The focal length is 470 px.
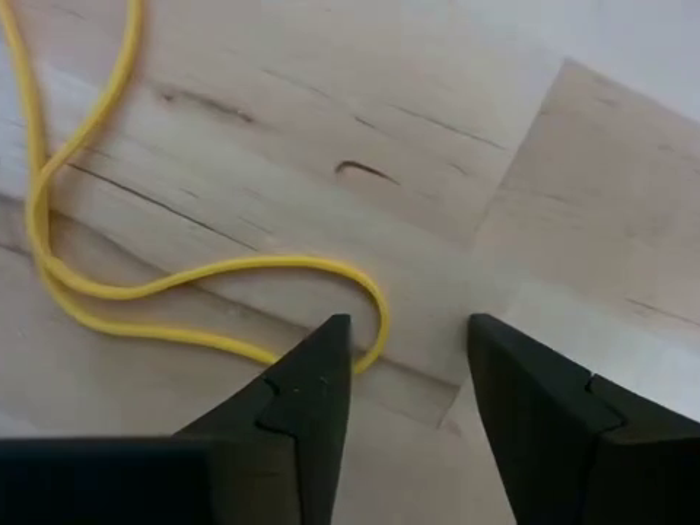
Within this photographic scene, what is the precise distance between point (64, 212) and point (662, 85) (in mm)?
131

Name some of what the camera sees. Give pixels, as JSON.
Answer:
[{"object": "yellow rubber band", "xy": [130, 290]}]

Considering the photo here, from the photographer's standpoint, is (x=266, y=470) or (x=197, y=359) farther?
(x=197, y=359)

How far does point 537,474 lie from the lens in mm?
75

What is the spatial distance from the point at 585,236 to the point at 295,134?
0.066 meters

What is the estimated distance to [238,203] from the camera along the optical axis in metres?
0.106

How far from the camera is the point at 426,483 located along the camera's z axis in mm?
122

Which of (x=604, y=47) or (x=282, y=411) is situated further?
(x=604, y=47)

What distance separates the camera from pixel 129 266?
112 mm

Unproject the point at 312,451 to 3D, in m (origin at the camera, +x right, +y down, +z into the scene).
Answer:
(-0.005, 0.026, 0.067)

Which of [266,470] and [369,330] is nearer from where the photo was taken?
[266,470]

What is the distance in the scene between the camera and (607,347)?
10.8 cm

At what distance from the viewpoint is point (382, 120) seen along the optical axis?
0.323 ft

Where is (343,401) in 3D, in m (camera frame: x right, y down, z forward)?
(-0.001, 0.026, 0.089)

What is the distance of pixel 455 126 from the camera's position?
9.8cm

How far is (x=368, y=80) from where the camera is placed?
0.097m

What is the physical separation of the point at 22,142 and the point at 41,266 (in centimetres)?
2.8

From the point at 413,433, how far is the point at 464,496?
2.2 centimetres
